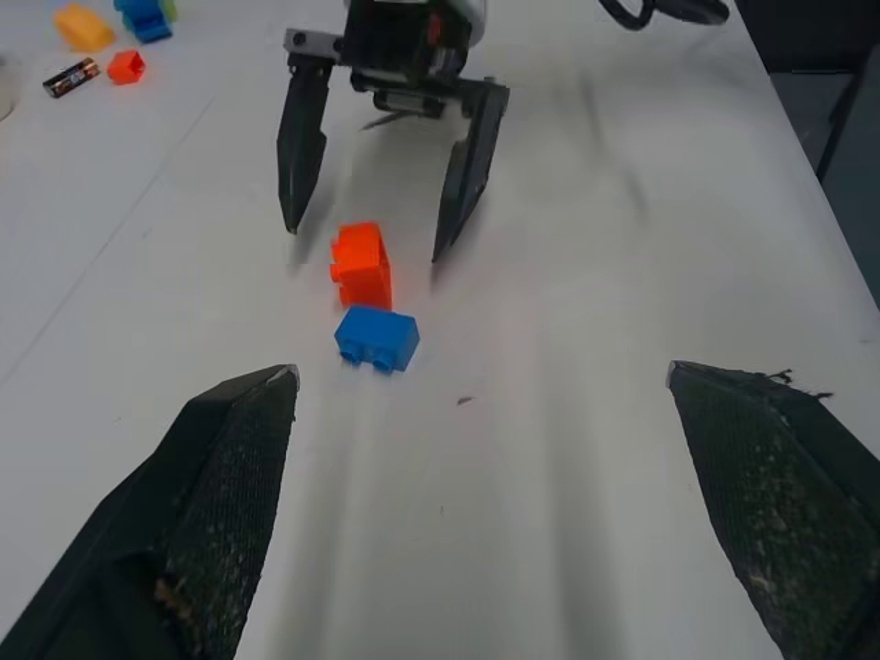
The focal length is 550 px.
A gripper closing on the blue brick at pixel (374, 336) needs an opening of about 2.3 centimetres.
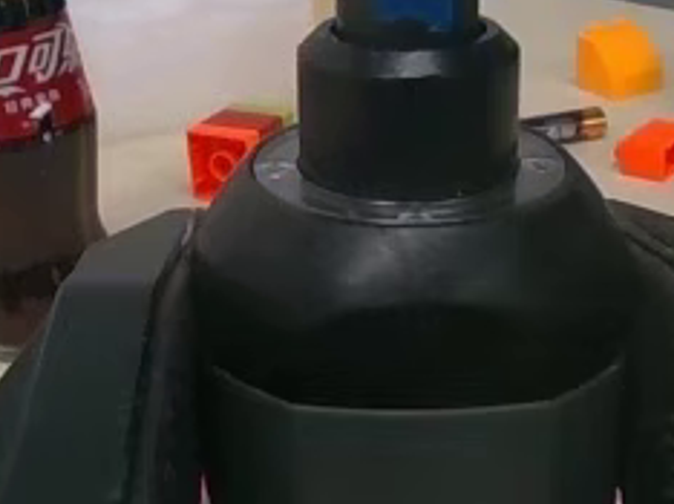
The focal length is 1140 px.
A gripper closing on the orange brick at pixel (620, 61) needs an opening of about 4.0 centimetres.
